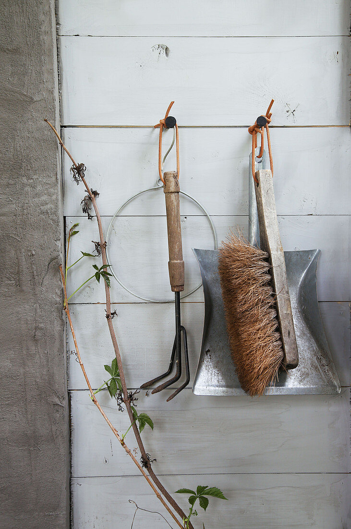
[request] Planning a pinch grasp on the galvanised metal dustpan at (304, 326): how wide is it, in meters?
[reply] 0.177 m
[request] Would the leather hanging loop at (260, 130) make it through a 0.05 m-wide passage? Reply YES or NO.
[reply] YES
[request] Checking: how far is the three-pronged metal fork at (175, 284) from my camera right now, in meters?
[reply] 0.613 m
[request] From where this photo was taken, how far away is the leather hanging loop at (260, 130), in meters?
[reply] 0.645 m
